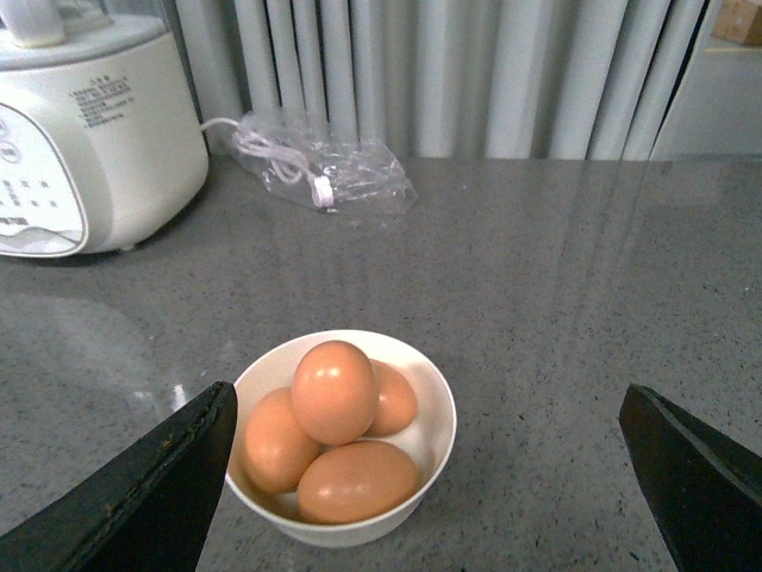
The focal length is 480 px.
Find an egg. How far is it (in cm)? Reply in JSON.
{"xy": [361, 479], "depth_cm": 21.3}
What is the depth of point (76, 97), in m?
0.348
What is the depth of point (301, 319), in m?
0.367
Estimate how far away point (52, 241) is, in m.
0.393
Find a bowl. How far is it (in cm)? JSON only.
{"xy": [426, 440], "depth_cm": 25.5}
